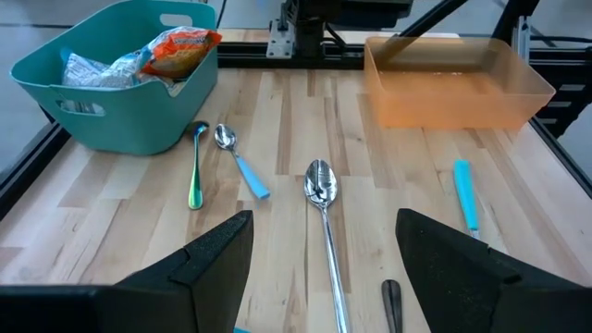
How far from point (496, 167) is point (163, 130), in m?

0.457 metres

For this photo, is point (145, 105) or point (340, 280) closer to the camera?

point (340, 280)

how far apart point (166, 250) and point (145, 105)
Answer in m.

0.171 metres

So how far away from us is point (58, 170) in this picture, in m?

0.401 metres

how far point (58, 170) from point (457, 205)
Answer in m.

0.523 metres

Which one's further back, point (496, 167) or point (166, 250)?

point (496, 167)

